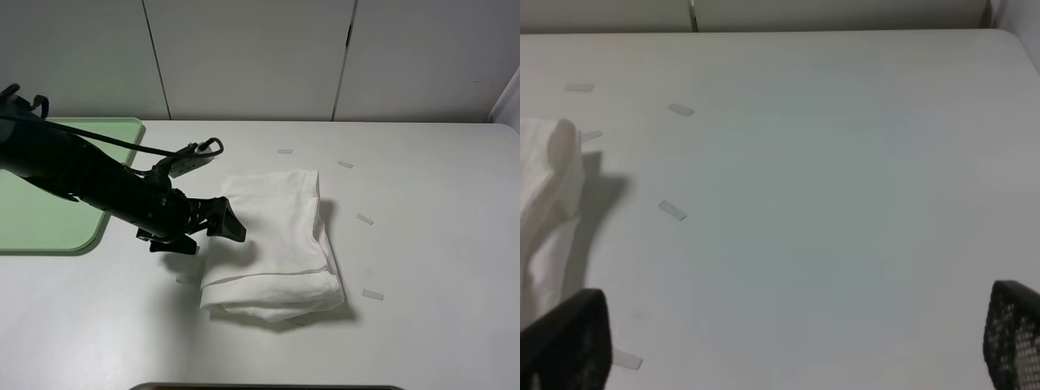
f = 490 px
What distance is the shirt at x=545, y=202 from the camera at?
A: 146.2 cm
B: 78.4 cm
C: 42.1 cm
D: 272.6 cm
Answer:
C: 42.1 cm
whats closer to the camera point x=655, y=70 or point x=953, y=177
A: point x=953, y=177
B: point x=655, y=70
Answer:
A: point x=953, y=177
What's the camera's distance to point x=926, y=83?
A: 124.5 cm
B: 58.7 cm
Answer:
B: 58.7 cm
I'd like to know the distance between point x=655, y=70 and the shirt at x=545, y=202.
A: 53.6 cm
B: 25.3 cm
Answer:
B: 25.3 cm
